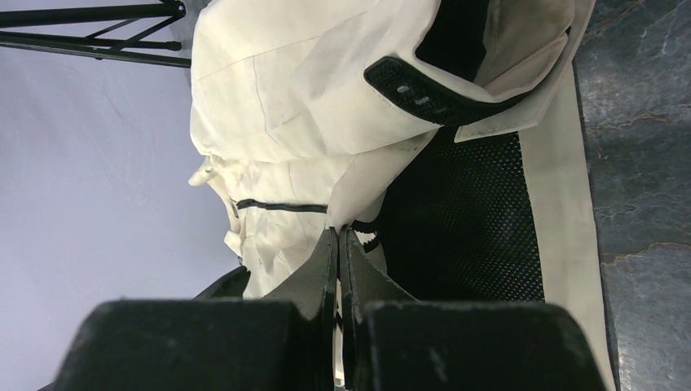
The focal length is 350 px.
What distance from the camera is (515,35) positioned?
0.151 meters

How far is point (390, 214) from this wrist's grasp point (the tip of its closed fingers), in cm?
12.8

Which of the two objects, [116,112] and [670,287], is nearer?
[670,287]

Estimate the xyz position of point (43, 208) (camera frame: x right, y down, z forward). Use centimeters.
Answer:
(-59.8, 2.3, 69.6)

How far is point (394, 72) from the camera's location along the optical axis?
12.0 cm

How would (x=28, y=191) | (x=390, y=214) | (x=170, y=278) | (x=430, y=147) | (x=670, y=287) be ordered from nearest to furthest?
1. (x=670, y=287)
2. (x=430, y=147)
3. (x=390, y=214)
4. (x=28, y=191)
5. (x=170, y=278)

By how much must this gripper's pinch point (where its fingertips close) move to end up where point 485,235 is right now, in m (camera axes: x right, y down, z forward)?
(0.083, 0.005, 0.053)

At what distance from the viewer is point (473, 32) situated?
0.160 meters

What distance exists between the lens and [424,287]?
26.0cm

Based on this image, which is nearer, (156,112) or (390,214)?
(390,214)

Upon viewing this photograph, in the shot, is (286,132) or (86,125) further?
(86,125)

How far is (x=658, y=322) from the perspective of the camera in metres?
0.145

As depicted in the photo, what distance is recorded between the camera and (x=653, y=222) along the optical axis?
136 mm

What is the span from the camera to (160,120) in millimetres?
786

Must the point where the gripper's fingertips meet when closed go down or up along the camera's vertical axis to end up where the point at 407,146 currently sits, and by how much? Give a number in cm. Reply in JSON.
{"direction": "up", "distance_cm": 4.2}

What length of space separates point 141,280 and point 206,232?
174 millimetres

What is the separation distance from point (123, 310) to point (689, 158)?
0.168 meters

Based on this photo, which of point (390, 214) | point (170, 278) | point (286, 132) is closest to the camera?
point (390, 214)

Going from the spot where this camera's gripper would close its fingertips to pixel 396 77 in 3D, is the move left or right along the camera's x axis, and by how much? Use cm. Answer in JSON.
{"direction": "right", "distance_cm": 2.0}

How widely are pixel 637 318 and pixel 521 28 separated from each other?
0.444ft

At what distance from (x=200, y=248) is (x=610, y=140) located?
0.863 meters

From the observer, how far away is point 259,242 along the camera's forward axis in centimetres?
49.0

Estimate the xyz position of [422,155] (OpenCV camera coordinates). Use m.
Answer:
(0.051, -0.026, 0.226)

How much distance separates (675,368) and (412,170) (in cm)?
15.7

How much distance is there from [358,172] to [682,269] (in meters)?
0.137

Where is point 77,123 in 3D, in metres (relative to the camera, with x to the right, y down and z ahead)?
(-0.543, -0.150, 0.711)

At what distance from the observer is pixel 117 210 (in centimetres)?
76.1
